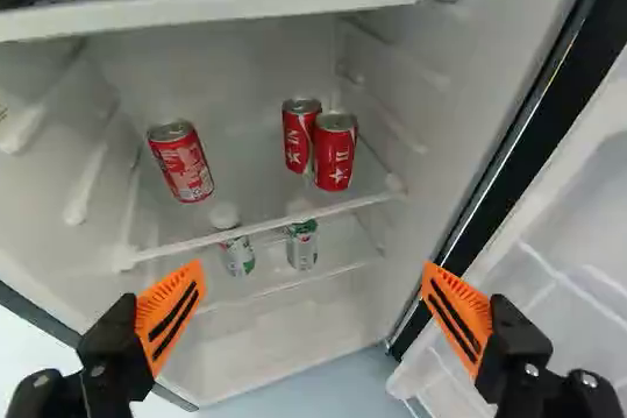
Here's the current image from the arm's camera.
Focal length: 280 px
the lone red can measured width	2.3 inches
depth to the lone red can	13.8 inches
